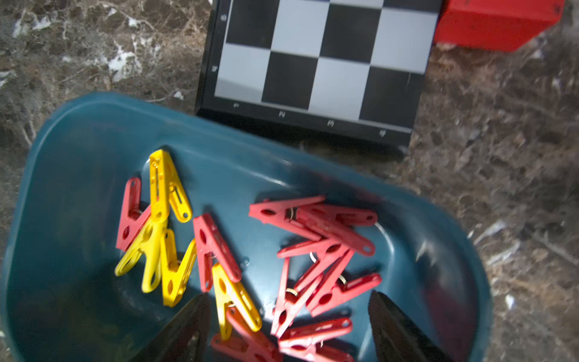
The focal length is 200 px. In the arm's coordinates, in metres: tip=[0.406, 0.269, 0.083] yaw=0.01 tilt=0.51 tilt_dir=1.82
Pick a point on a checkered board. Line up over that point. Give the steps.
Checkered board: pixel (316, 64)
Going straight down, the gripper lands at: (298, 258)
Offset right in the image ≈ 0.012 m
Offset up in the image ≈ 0.123 m
Image right, in the arm's axes = (cos(yaw), sin(yaw)) = (cos(0.01), sin(0.01)) = (1.000, 0.010)
Image up, in the arm's axes = (-sin(yaw), cos(yaw)) = (-0.010, 1.000)
Move = offset right × image right + offset up × image up = 0.012 × (1.000, 0.010) + 0.123 × (-0.010, 1.000) = (0.011, 0.123) m
New position = tip + move = (0.406, 0.269) + (0.011, 0.123) = (0.417, 0.392) m
Length of the move = √(0.011² + 0.123²) = 0.123 m
Lined up before the move (within 0.02 m)? 0.123 ≥ 0.02, so no
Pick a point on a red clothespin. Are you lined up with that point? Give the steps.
Red clothespin: pixel (131, 223)
Going straight down, the gripper lands at: (298, 258)
Offset right in the image ≈ -0.134 m
Offset up in the image ≈ 0.022 m
Image right, in the arm's axes = (cos(yaw), sin(yaw)) = (cos(0.01), sin(0.01)) = (1.000, 0.010)
Image up, in the arm's axes = (-sin(yaw), cos(yaw)) = (-0.010, 1.000)
Move = offset right × image right + offset up × image up = -0.134 × (1.000, 0.010) + 0.022 × (-0.010, 1.000) = (-0.134, 0.021) m
New position = tip + move = (0.406, 0.269) + (-0.134, 0.021) = (0.272, 0.290) m
Length of the move = √((-0.134)² + 0.021²) = 0.136 m
Lined up (within 0.02 m)? 0.136 ≥ 0.02, so no
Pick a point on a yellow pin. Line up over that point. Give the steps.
Yellow pin: pixel (175, 272)
Going straight down, the gripper lands at: (298, 258)
Offset right in the image ≈ -0.096 m
Offset up in the image ≈ -0.013 m
Image right, in the arm's axes = (cos(yaw), sin(yaw)) = (cos(0.01), sin(0.01)) = (1.000, 0.010)
Image up, in the arm's axes = (-sin(yaw), cos(yaw)) = (-0.010, 1.000)
Move = offset right × image right + offset up × image up = -0.096 × (1.000, 0.010) + (-0.013) × (-0.010, 1.000) = (-0.096, -0.014) m
New position = tip + move = (0.406, 0.269) + (-0.096, -0.014) = (0.310, 0.255) m
Length of the move = √((-0.096)² + (-0.014)²) = 0.097 m
Lined up before the move (within 0.02 m)? 0.097 ≥ 0.02, so no
